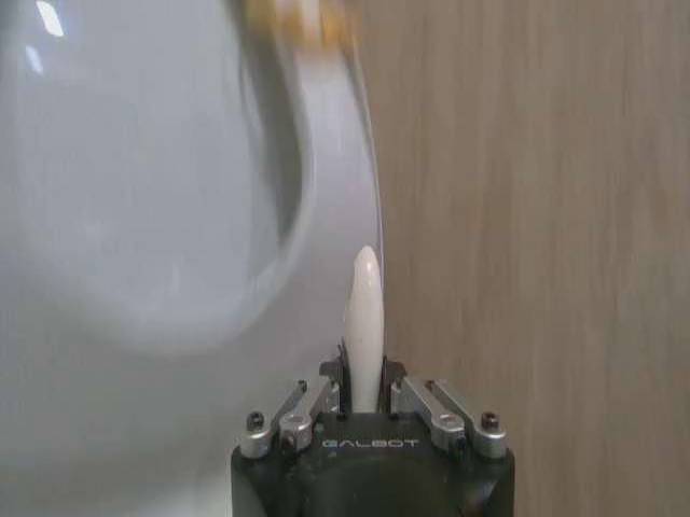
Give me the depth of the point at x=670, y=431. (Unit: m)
Approx. 0.379 meters
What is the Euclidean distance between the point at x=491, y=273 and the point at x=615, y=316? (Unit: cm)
Approx. 15.3 centimeters
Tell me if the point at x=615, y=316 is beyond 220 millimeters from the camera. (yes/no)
Yes
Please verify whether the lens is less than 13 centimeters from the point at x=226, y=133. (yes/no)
No
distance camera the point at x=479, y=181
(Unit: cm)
Approx. 53.9 centimeters
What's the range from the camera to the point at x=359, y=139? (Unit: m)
Approx. 0.338 meters
